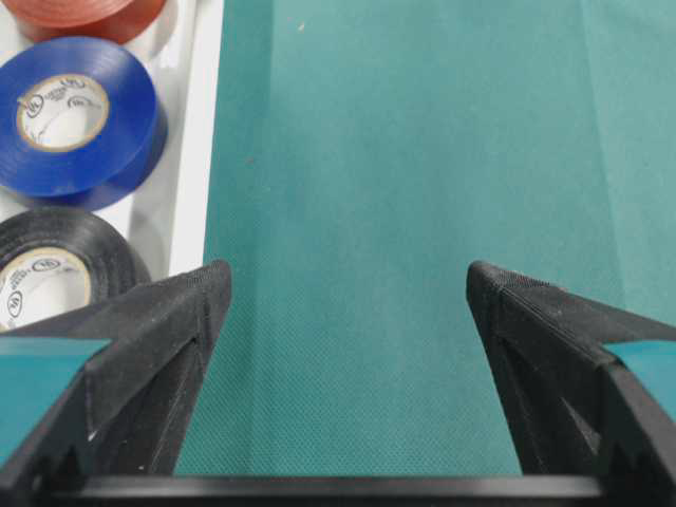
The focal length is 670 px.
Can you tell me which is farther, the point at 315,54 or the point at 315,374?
the point at 315,54

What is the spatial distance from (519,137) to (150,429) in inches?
7.93

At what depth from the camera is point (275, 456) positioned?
0.231 metres

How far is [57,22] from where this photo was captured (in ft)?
0.920

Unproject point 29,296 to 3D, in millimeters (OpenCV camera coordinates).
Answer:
(-111, 18, 250)

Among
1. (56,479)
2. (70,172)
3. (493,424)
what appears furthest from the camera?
(70,172)

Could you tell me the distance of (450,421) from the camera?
0.234 m

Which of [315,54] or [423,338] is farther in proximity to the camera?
[315,54]

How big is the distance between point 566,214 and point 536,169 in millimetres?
22

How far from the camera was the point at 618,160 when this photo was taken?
0.269 metres

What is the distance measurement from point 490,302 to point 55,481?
3.62 inches

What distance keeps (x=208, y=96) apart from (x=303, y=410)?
0.383 ft

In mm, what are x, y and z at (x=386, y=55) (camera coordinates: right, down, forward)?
(26, -85, 294)

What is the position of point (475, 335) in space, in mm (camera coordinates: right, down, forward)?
(54, 32, 245)

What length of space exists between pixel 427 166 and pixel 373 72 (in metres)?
0.051

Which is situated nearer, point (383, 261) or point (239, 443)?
point (239, 443)

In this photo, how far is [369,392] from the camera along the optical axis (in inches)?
9.41

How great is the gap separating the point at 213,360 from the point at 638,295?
0.518 ft

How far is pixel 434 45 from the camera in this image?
295mm

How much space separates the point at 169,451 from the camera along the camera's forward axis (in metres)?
0.132

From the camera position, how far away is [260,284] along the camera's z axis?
0.841 ft

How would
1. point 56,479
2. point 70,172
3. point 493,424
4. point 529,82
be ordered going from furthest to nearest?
point 529,82 → point 70,172 → point 493,424 → point 56,479

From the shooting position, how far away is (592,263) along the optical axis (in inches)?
9.97
